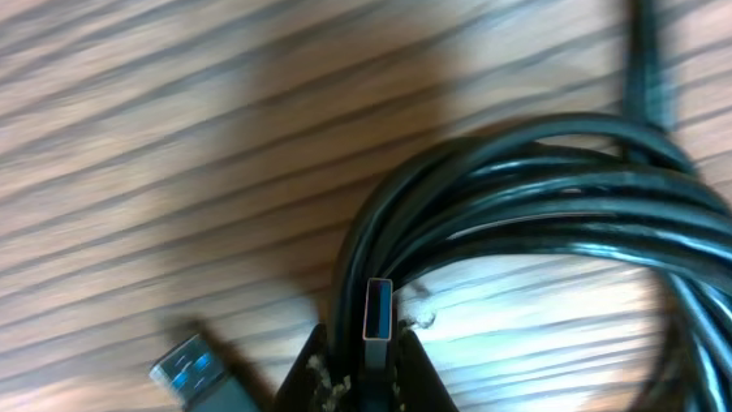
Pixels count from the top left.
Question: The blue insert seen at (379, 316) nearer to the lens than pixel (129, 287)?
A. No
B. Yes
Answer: B. Yes

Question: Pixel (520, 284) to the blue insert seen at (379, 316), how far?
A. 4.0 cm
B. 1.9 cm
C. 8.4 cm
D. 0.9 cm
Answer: A. 4.0 cm

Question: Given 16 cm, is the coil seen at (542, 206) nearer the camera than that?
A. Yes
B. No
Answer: A. Yes

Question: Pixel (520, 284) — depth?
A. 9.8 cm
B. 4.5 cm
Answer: A. 9.8 cm

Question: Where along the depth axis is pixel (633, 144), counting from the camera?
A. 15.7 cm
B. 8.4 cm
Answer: B. 8.4 cm

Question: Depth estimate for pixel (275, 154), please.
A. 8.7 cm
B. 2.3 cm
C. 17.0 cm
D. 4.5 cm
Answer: A. 8.7 cm

